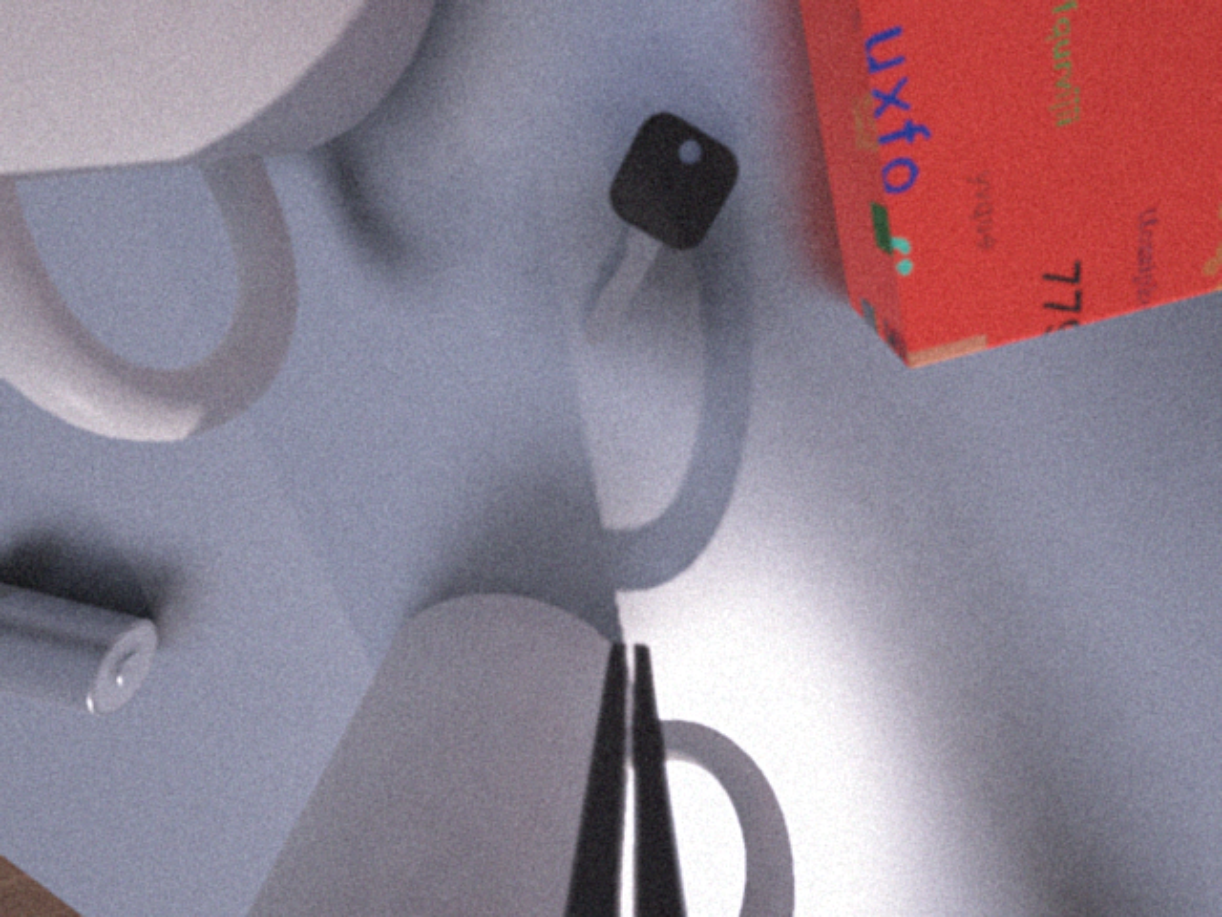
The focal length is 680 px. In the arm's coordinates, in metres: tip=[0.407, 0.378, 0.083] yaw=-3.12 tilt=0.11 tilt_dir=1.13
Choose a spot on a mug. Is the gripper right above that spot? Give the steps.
Mug: pixel (491, 778)
Where the gripper would land: (646, 451)
Error right in the picture: about -0.027 m
Error up in the picture: about -0.045 m
Picture right, in the arm's axes = (cos(yaw), sin(yaw)) = (cos(-3.12), sin(-3.12)) = (-1.000, -0.022)
Picture up, in the arm's axes = (-sin(yaw), cos(yaw)) = (0.022, -1.000)
Move = error right * picture right + error up * picture up = -0.027 * (-1.000, -0.022) + (-0.045) * (0.022, -1.000) = (0.026, 0.046) m
Goal = tip + move = (0.407, 0.378) + (0.026, 0.046) = (0.433, 0.424) m
Distance to move = sqrt(0.026^2 + 0.046^2) = 0.053 m
Lined up (within 0.02 m)? 0.053 >= 0.02, so no
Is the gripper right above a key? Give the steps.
Key: pixel (661, 205)
Where the gripper would land: (646, 451)
Error right in the picture: about 0.002 m
Error up in the picture: about 0.054 m
Picture right, in the arm's axes = (cos(yaw), sin(yaw)) = (cos(-3.12), sin(-3.12)) = (-1.000, -0.022)
Picture up, in the arm's axes = (-sin(yaw), cos(yaw)) = (0.022, -1.000)
Move = error right * picture right + error up * picture up = 0.002 * (-1.000, -0.022) + 0.054 * (0.022, -1.000) = (-0.001, -0.054) m
Goal = tip + move = (0.407, 0.378) + (-0.001, -0.054) = (0.406, 0.324) m
Distance to move = sqrt((-0.001)^2 + (-0.054)^2) = 0.054 m
Lined up (within 0.02 m)? 0.054 >= 0.02, so no
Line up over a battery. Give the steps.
Battery: pixel (71, 652)
Where the gripper would land: (646, 451)
Error right in the picture: about -0.145 m
Error up in the picture: about -0.053 m
Picture right, in the arm's axes = (cos(yaw), sin(yaw)) = (cos(-3.12), sin(-3.12)) = (-1.000, -0.022)
Picture up, in the arm's axes = (-sin(yaw), cos(yaw)) = (0.022, -1.000)
Move = error right * picture right + error up * picture up = -0.145 * (-1.000, -0.022) + (-0.053) * (0.022, -1.000) = (0.144, 0.056) m
Goal = tip + move = (0.407, 0.378) + (0.144, 0.056) = (0.551, 0.434) m
Distance to move = sqrt(0.144^2 + 0.056^2) = 0.155 m
Lined up already (within 0.02 m)? 0.155 >= 0.02, so no
